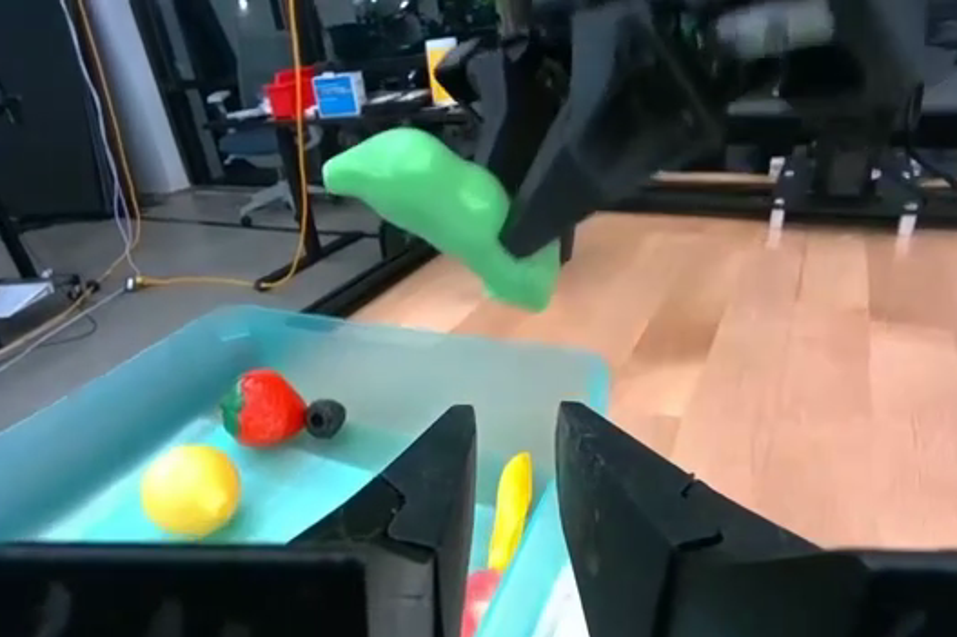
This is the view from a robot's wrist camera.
Input: Point to the red strawberry, then give the depth in inches.
Output: (264, 407), 13.1 inches
